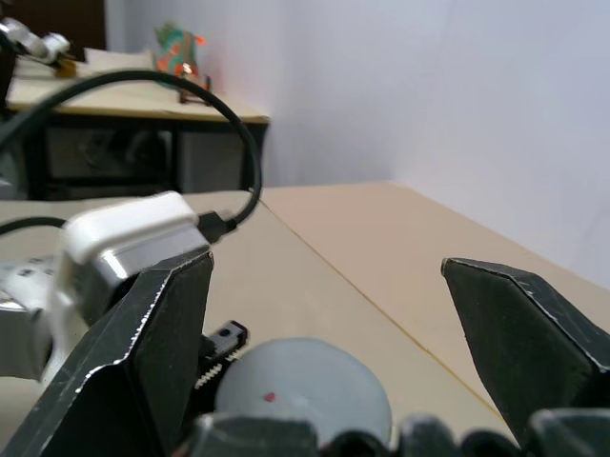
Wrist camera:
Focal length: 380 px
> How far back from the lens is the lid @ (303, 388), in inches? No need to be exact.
The range from the camera to the lid @ (303, 388) is 4 in.
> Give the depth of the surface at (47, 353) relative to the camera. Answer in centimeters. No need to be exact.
The distance between the lens and the surface at (47, 353) is 18 cm.
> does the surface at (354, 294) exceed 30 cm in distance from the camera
Yes.
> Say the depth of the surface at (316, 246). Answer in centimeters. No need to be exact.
Looking through the camera, the surface at (316, 246) is about 52 cm away.
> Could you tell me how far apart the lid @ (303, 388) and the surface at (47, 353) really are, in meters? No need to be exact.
The 3D distance between the lid @ (303, 388) and the surface at (47, 353) comes to 0.14 m.
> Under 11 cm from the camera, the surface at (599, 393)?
Yes.
